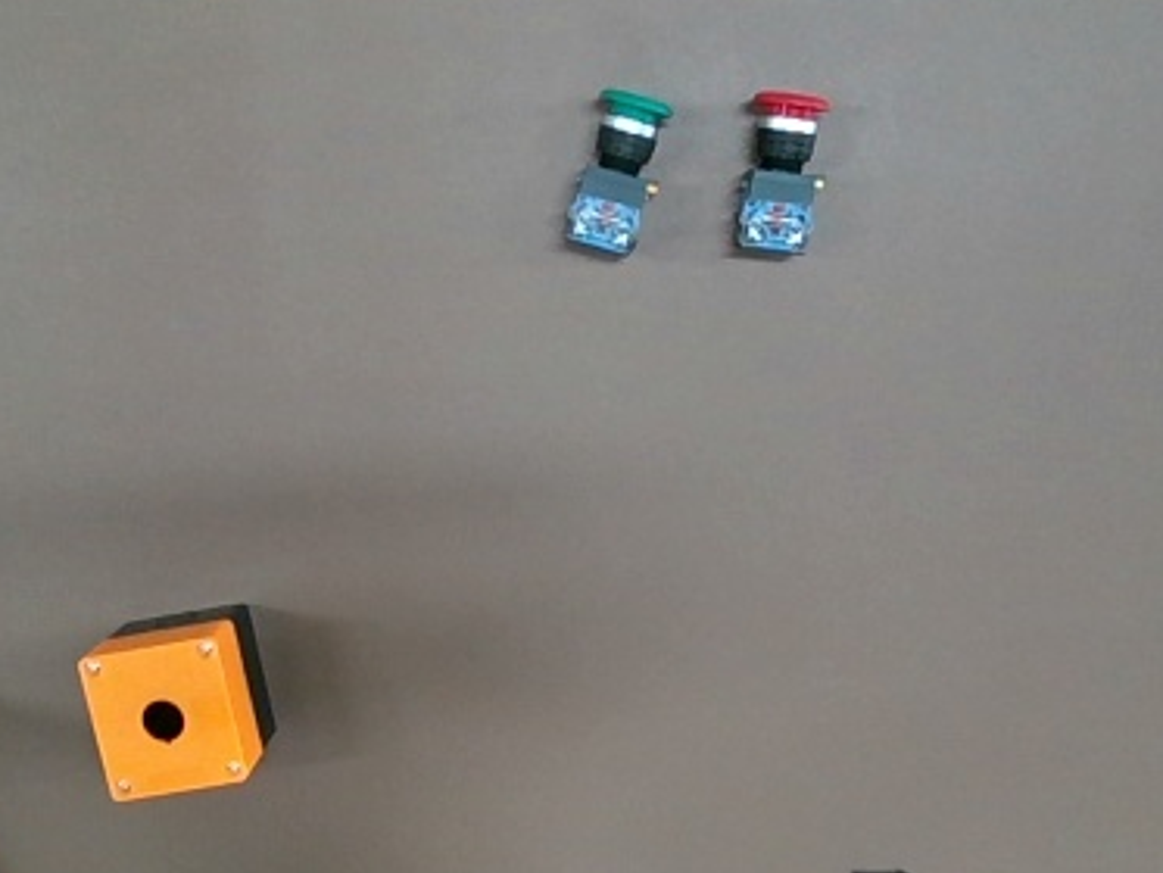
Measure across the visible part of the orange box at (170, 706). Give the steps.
Real span ~ 8.6 cm
Edge pixels: (94, 724), (264, 685)
Apparent span = sqrt((264 - 94)**2 + (724 - 685)**2) = 174 px
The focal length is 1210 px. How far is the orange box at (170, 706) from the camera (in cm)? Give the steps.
Distance = focal length * real span / apparent span = 1210 * 8.6 / 174 = 59.8 cm
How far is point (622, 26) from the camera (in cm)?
61.5
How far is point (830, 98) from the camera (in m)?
0.62
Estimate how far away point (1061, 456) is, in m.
0.65
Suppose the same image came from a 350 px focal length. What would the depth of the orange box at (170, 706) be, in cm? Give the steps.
Distance = focal length * real span / apparent span = 350 * 8.6 / 174 = 17.3 cm
